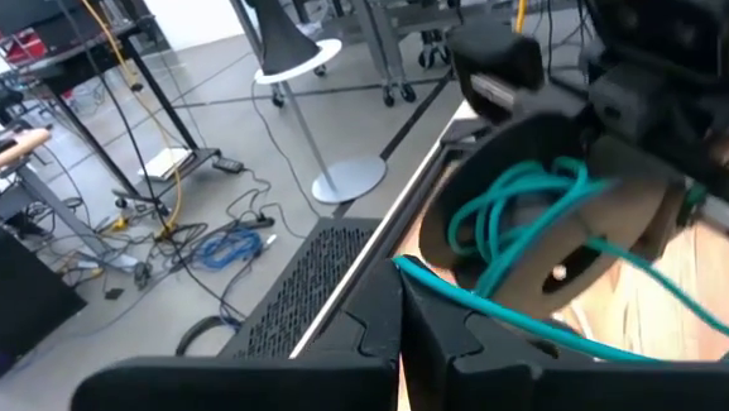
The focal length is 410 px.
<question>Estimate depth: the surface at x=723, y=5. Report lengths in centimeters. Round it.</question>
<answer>11 centimeters</answer>
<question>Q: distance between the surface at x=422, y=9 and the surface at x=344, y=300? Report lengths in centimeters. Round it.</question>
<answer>226 centimeters</answer>
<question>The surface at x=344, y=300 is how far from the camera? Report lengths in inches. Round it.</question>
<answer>16 inches</answer>
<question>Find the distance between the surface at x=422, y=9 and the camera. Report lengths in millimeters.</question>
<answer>2296 millimeters</answer>
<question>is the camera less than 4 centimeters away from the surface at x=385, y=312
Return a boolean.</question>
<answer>false</answer>
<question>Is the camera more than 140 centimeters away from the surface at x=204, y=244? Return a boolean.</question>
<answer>true</answer>
